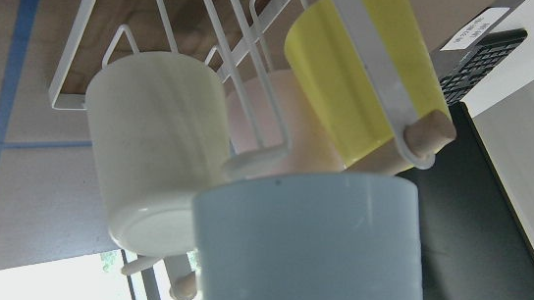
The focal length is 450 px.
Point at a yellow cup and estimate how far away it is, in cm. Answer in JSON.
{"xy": [321, 54], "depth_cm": 23.0}
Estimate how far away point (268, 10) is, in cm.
33.8
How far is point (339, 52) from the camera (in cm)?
22.3
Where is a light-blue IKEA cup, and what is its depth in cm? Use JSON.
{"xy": [309, 257], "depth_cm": 11.3}
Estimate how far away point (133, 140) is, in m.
0.202
